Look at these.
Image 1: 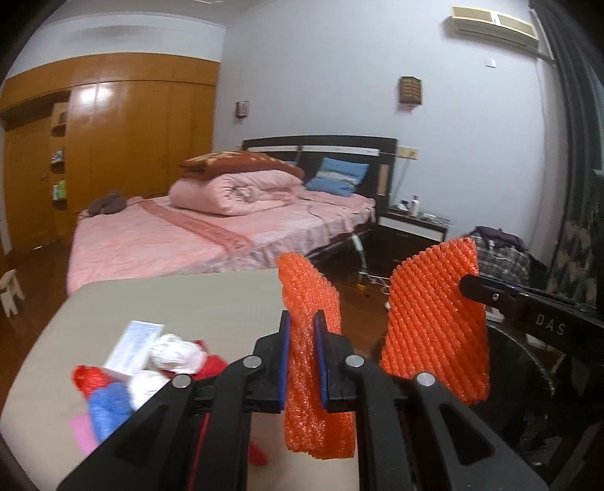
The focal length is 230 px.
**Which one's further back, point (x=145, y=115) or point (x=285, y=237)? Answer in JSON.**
{"estimate": "point (x=145, y=115)"}

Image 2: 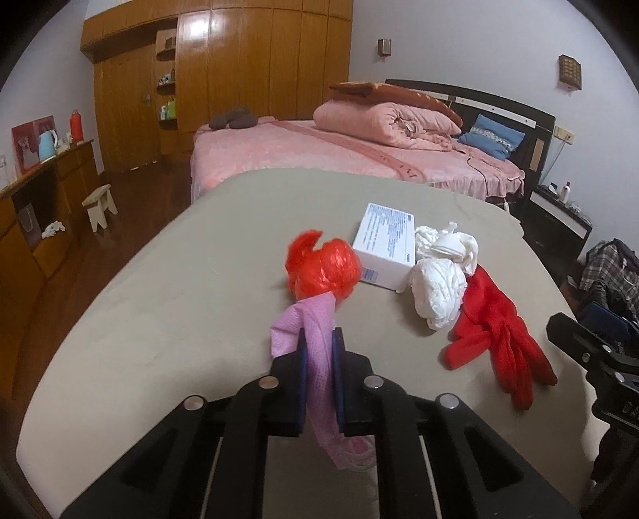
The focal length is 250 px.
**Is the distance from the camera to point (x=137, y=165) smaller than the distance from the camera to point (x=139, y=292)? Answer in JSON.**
{"estimate": false}

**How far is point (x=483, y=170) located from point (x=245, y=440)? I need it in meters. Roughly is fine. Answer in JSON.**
{"estimate_m": 1.5}

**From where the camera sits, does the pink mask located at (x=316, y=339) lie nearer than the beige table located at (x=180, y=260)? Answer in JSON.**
{"estimate": true}

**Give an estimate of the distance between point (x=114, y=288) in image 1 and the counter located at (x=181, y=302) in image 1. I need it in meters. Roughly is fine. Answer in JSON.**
{"estimate_m": 0.2}

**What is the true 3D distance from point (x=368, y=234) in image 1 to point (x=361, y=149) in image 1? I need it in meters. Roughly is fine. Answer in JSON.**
{"estimate_m": 0.8}

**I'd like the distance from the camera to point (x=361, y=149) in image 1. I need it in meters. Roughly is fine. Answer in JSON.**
{"estimate_m": 1.8}

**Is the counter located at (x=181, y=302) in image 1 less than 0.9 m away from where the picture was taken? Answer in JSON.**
{"estimate": true}

